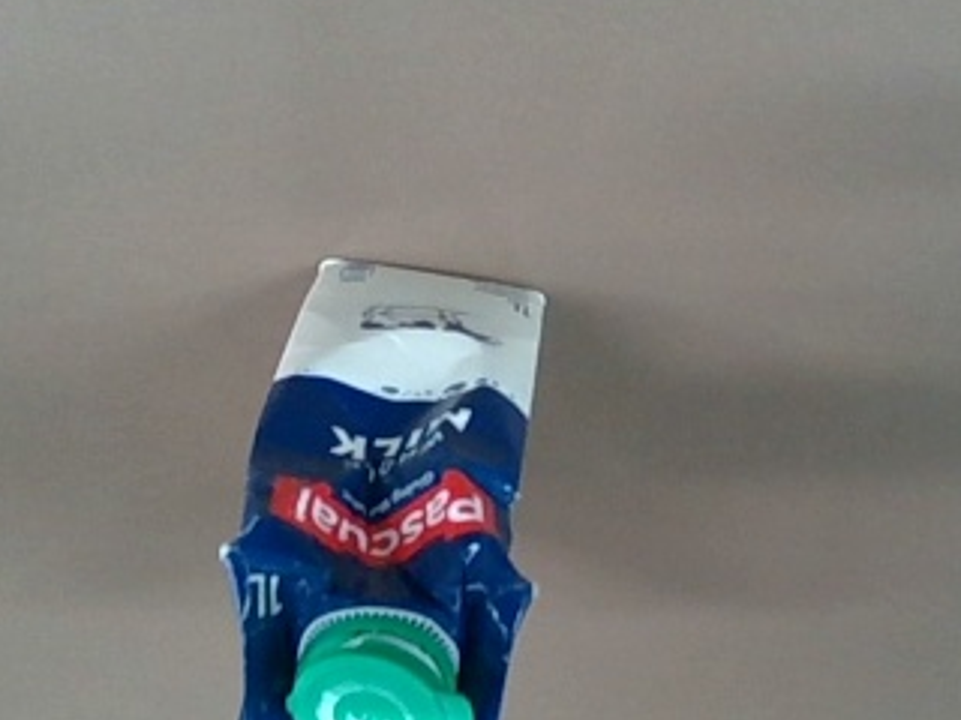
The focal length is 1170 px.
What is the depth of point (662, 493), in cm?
41.0
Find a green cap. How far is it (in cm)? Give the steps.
Pixel: (376, 706)
Opposite edges: (290, 706), (453, 682)
Span in pixels = √((453 − 290)² + (706 − 682)²) = 165 px
Physical span ≈ 3.1 cm
Distance = focal length × physical span / span in pixels = 1170 × 3.1 / 165 = 22.0 cm
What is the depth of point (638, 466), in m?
0.406
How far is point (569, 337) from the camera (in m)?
0.389
